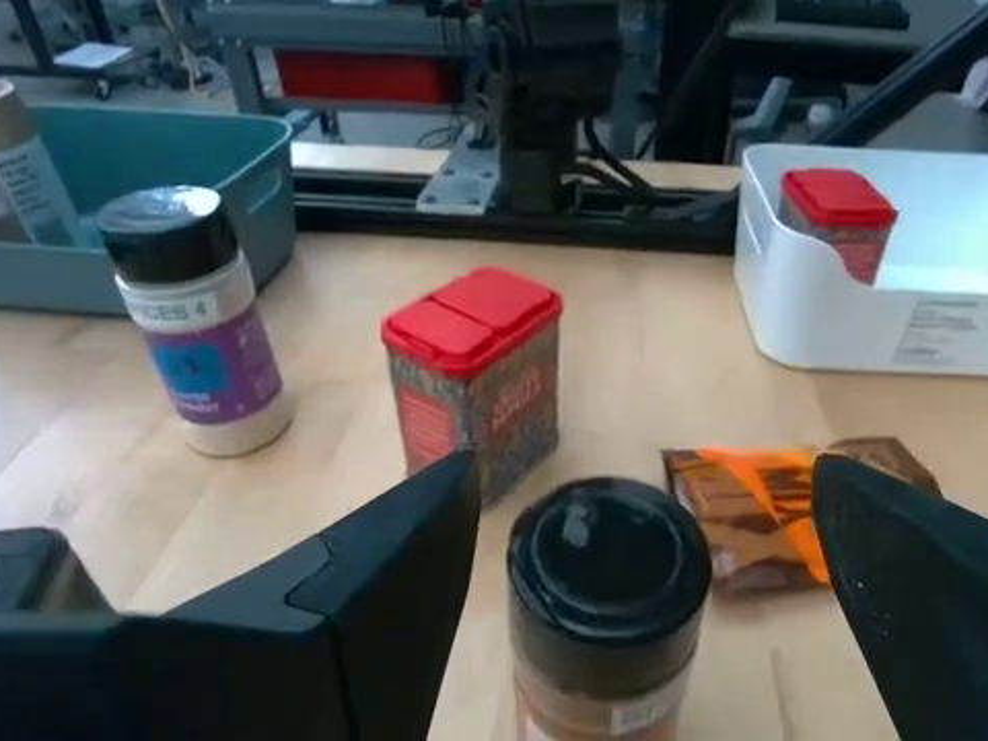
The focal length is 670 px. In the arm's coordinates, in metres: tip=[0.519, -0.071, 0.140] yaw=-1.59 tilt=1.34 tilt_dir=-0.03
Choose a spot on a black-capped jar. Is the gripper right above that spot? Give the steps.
Black-capped jar: pixel (606, 587)
Where the gripper would land: (630, 627)
Gap right in the image ≈ -0.004 m
Gap up in the image ≈ 0.008 m
Image right, in the arm's axes = (cos(yaw), sin(yaw)) = (cos(-1.59), sin(-1.59)) = (-0.019, -1.000)
Image up, in the arm's axes = (-sin(yaw), cos(yaw)) = (1.000, -0.019)
Move = gap right · image right + gap up · image up = -0.004 · (-0.019, -1.000) + 0.008 · (1.000, -0.019) = (0.008, 0.004) m
Goal = tip + move = (0.519, -0.071) + (0.008, 0.004) = (0.527, -0.067) m
Length of the move = √(0.008² + 0.004²) = 0.009 m
Lined up (within 0.02 m)? 0.009 < 0.02, so yes
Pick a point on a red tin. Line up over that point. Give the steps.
Red tin: pixel (472, 381)
Where the gripper would land: (630, 627)
Gap right in the image ≈ -0.048 m
Gap up in the image ≈ 0.119 m
Image right, in the arm's axes = (cos(yaw), sin(yaw)) = (cos(-1.59), sin(-1.59)) = (-0.019, -1.000)
Image up, in the arm's axes = (-sin(yaw), cos(yaw)) = (1.000, -0.019)
Move = gap right · image right + gap up · image up = -0.048 · (-0.019, -1.000) + 0.119 · (1.000, -0.019) = (0.120, 0.046) m
Goal = tip + move = (0.519, -0.071) + (0.120, 0.046) = (0.639, -0.025) m
Length of the move = √(0.120² + 0.046²) = 0.129 m
Lined up before moving (within 0.02 m)? 0.129 ≥ 0.02, so no
